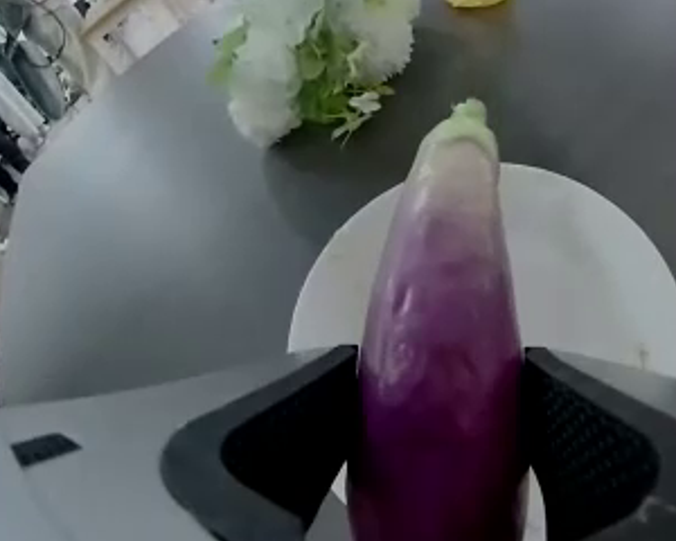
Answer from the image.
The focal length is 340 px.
point <451, 438> camera distance (centimetres):
7.6
spatial distance the white plate at <609, 262> to the purple eggplant at <442, 379> (centimetres):
9.7
the purple eggplant at <442, 379> compared to the white plate at <609, 262>, nearer:
purple eggplant
point <481, 39> depth value (centimetres):
19.9
point <526, 14> distance from lens (centimetres):
19.0
camera-to-point <623, 113> distance (centimetres):
13.3
